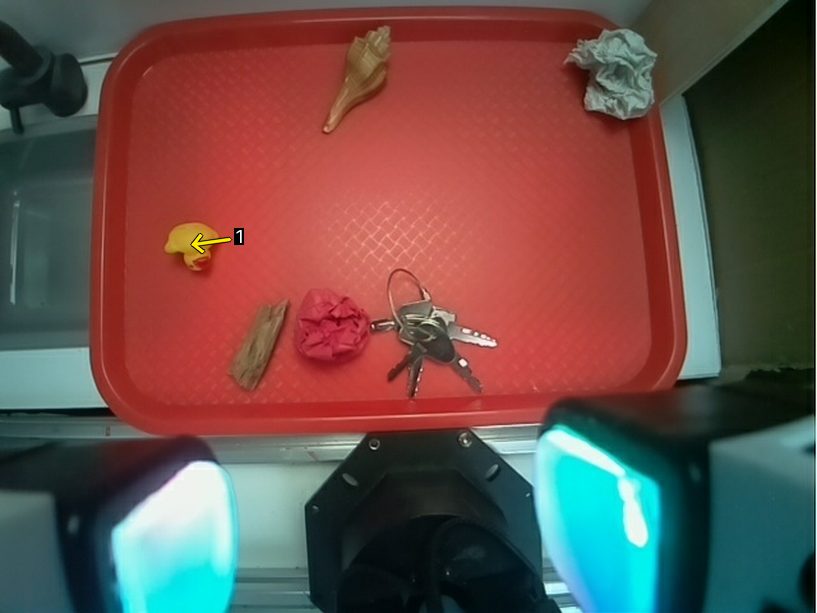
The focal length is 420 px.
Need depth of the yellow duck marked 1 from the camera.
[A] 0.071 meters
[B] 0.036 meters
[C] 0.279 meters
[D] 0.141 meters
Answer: C
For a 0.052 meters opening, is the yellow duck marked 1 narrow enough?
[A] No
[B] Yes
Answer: B
